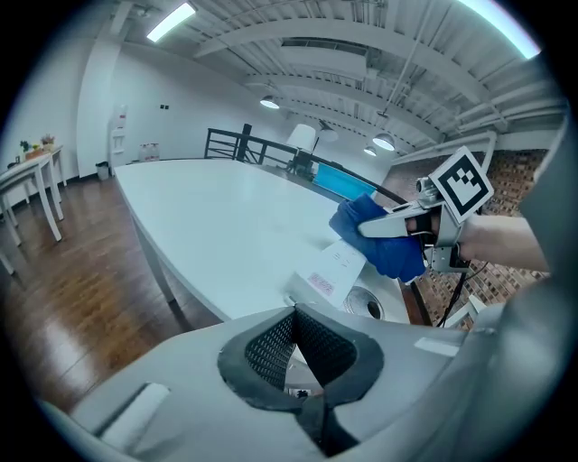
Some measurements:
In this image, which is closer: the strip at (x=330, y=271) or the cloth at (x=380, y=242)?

The strip

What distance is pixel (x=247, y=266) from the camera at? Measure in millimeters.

Roughly 149 millimeters

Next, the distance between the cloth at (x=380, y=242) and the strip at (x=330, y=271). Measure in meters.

Roughly 0.100 meters

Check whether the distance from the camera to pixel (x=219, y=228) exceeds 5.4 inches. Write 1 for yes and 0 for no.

1

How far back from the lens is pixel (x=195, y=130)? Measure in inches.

Roughly 102.4 inches

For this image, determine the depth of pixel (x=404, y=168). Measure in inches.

Roughly 124.5 inches

